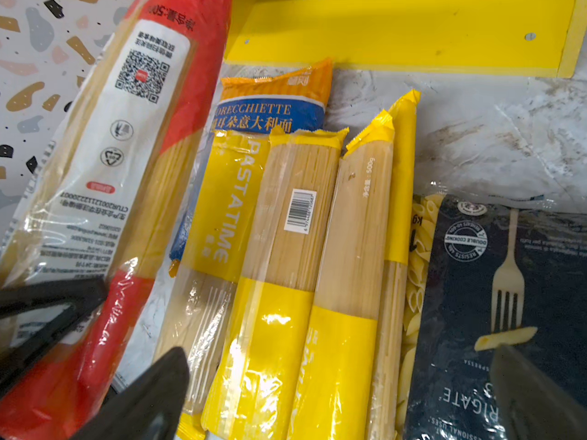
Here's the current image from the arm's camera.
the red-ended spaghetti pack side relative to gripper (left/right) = Left.
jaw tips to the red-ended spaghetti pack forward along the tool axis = 9.3 centimetres.
